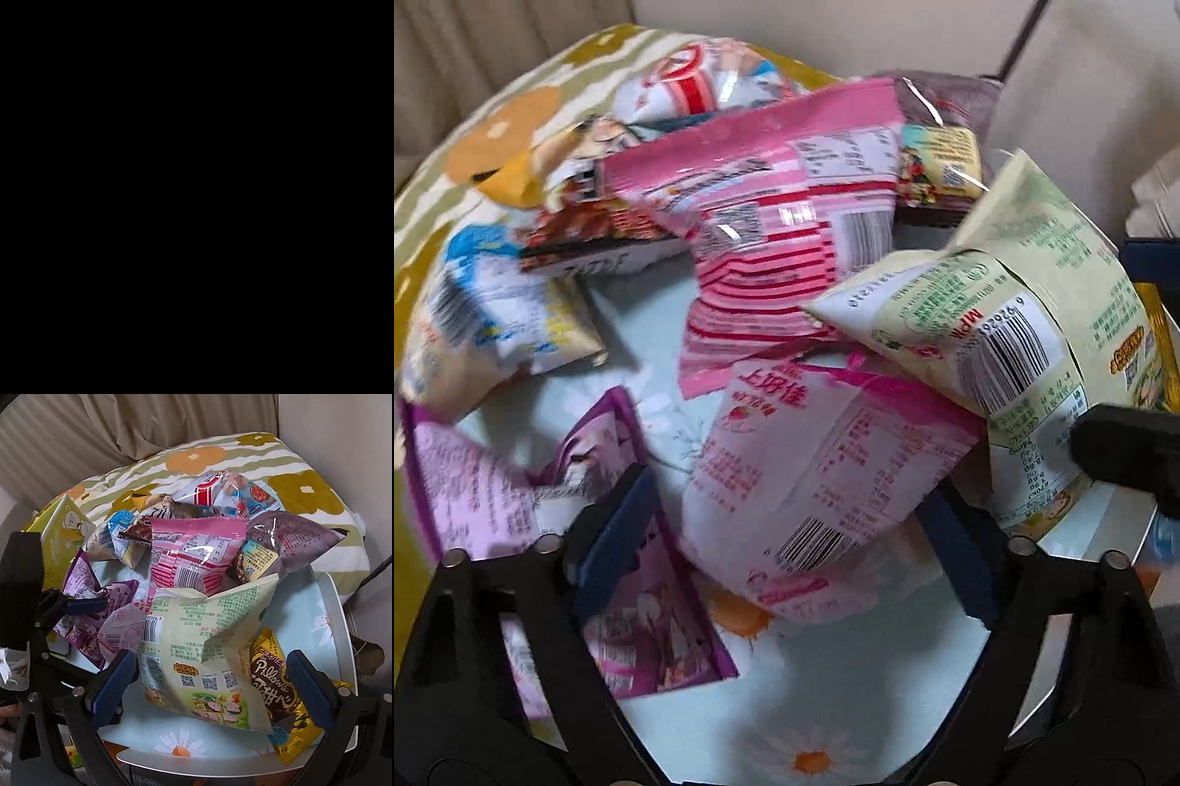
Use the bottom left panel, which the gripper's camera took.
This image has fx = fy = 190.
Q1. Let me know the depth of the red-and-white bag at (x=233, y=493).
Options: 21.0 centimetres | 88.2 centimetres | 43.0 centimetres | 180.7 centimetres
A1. 21.0 centimetres

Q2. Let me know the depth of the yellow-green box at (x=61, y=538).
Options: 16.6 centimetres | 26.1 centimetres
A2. 26.1 centimetres

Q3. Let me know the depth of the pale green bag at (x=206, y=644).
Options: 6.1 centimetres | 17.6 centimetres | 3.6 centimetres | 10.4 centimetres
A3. 10.4 centimetres

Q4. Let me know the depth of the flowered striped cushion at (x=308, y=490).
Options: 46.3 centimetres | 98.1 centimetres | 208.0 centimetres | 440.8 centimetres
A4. 46.3 centimetres

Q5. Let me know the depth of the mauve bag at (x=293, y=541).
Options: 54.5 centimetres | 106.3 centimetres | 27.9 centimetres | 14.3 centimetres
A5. 14.3 centimetres

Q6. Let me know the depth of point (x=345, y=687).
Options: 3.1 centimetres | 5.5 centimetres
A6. 5.5 centimetres

